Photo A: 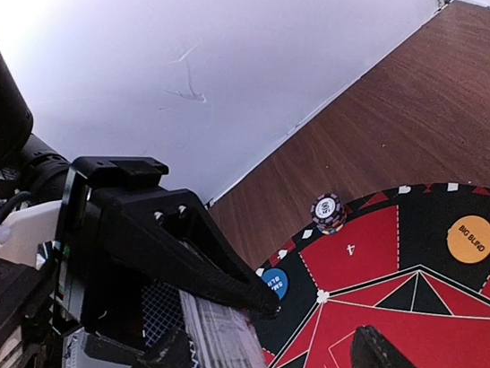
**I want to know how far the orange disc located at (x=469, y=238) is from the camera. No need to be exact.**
~23 cm

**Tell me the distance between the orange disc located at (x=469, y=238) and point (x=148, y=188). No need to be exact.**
~28 cm

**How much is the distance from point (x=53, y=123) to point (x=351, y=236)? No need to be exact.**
~53 cm

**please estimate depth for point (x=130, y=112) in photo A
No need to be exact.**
~50 cm

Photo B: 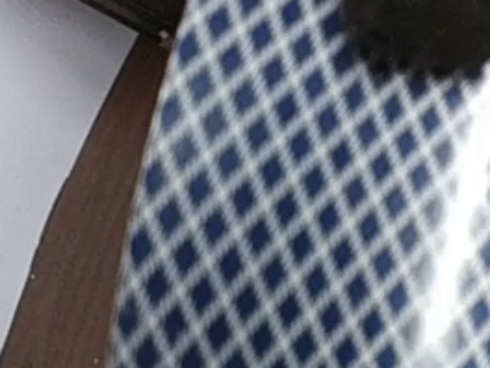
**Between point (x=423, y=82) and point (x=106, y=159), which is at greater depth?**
Point (x=106, y=159)

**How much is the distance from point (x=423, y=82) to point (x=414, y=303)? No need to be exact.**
~2 cm

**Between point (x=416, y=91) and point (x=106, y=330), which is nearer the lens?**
Point (x=416, y=91)

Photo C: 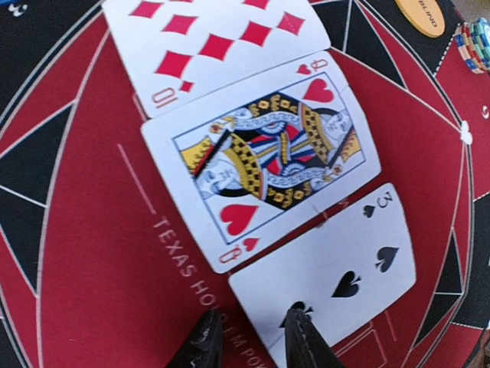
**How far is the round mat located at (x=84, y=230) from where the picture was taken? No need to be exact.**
~8 cm

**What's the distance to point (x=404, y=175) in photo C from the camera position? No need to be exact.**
~11 cm

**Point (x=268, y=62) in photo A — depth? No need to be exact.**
~49 cm

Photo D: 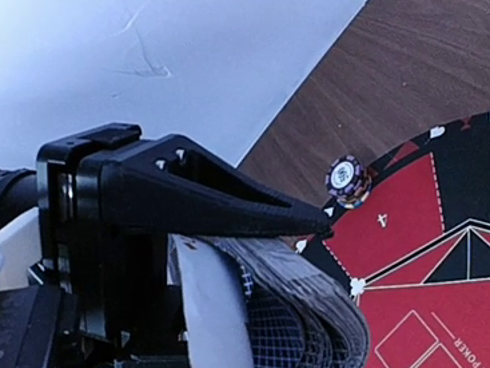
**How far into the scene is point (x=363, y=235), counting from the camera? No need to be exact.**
~39 cm

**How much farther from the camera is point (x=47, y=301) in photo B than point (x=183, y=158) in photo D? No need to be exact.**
31 cm

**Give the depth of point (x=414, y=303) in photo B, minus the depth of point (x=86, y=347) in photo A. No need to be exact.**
-7 cm

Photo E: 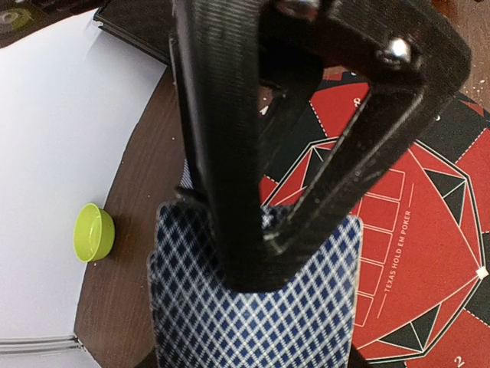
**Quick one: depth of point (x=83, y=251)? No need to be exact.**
~43 cm

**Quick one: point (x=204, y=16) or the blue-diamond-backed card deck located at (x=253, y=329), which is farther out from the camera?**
The blue-diamond-backed card deck located at (x=253, y=329)

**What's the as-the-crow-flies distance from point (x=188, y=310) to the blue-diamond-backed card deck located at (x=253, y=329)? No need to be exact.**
~2 cm

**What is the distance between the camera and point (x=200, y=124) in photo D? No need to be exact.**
~64 cm

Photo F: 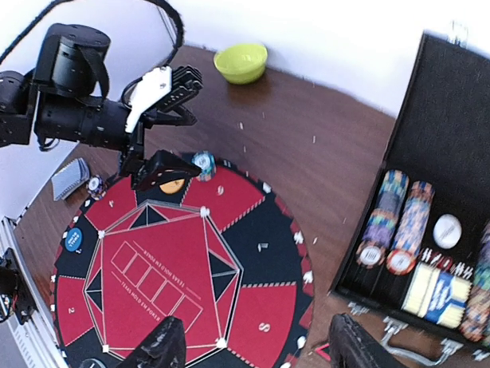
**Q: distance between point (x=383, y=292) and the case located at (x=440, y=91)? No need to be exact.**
~27 cm

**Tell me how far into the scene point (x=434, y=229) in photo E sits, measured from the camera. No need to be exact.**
~24 cm

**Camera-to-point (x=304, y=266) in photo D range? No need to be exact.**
~13 cm

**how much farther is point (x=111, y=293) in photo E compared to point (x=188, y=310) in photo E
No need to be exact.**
~35 cm

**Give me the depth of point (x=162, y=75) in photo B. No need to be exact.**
~53 cm

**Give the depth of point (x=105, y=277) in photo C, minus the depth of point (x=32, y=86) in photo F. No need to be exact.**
-11 cm

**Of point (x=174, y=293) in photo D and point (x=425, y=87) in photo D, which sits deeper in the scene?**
Point (x=425, y=87) in photo D

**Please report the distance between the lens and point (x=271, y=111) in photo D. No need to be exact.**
~61 cm

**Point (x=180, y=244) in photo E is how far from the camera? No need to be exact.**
~6 cm

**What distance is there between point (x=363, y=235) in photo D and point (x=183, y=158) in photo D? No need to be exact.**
~26 cm

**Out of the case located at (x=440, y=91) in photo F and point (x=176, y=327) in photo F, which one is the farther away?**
The case located at (x=440, y=91) in photo F

